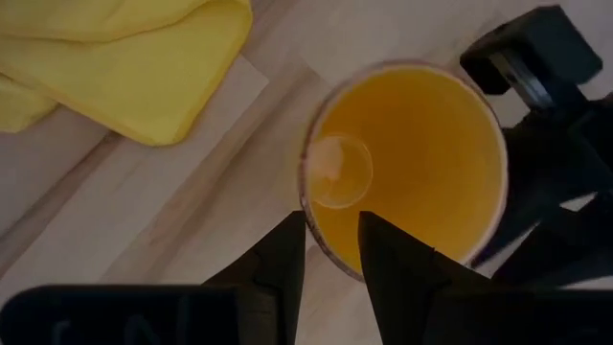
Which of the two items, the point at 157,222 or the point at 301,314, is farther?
the point at 301,314

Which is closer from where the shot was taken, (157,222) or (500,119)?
(157,222)

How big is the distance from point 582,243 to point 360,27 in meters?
0.18

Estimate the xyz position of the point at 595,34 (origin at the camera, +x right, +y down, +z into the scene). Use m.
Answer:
(0.240, -0.118, 0.258)

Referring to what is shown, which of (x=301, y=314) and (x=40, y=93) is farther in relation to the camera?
(x=301, y=314)

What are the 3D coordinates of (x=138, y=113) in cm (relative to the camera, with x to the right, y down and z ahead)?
(-9.6, -3.5, 17.3)

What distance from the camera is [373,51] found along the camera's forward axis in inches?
8.49

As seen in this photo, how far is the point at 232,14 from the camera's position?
0.610 feet

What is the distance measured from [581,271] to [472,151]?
9.0cm

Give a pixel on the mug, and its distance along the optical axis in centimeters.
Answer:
(407, 169), 15.6 centimeters

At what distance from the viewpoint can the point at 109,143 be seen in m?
0.18

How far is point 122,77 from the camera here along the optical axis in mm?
173

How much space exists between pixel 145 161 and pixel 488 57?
195 mm

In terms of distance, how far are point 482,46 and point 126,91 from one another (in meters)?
0.19

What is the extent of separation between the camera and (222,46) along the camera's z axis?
7.35 inches

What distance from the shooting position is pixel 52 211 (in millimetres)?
177

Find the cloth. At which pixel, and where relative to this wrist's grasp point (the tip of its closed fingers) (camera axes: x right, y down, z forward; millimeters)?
(124,58), offset (-114, -85, 64)

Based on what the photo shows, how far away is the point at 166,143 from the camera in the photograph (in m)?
0.18

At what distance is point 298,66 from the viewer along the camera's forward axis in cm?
20.5
